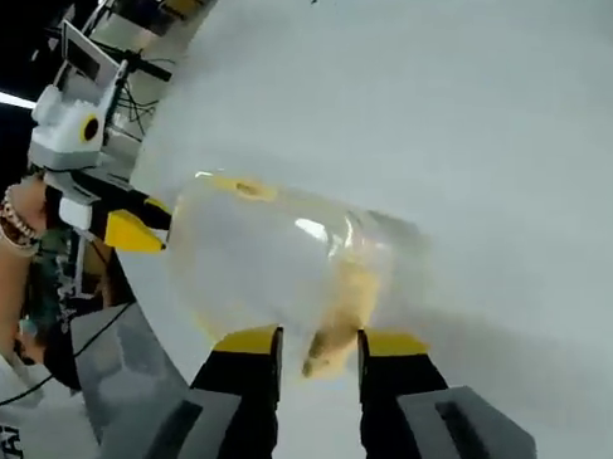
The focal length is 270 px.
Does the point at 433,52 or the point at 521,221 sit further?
the point at 433,52

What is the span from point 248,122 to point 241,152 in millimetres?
41

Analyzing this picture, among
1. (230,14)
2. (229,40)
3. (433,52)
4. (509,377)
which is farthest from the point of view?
(230,14)

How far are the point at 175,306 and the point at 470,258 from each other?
1.215ft

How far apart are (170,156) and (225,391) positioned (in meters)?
0.471

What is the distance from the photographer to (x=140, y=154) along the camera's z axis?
588 mm

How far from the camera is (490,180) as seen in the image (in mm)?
143

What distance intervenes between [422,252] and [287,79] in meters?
0.239

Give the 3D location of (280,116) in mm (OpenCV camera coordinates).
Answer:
(-29, -122, 269)

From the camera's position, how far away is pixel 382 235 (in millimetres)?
186

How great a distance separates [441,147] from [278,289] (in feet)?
0.580

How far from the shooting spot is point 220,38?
0.432 metres

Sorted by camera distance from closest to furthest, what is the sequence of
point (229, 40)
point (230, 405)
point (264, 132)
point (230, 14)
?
1. point (230, 405)
2. point (264, 132)
3. point (229, 40)
4. point (230, 14)

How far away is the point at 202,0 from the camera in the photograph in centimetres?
307.3

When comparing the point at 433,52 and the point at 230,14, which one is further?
the point at 230,14

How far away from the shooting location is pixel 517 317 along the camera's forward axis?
121 mm

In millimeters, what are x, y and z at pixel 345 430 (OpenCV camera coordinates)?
(31, 170, 175)

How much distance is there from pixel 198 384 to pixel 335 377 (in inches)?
5.94

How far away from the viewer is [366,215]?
195 millimetres

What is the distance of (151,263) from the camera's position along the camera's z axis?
420 mm

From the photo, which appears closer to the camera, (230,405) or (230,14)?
(230,405)

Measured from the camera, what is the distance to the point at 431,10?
0.173 meters

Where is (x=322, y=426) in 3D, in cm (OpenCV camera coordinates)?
(1.3, 17.5, 18.8)
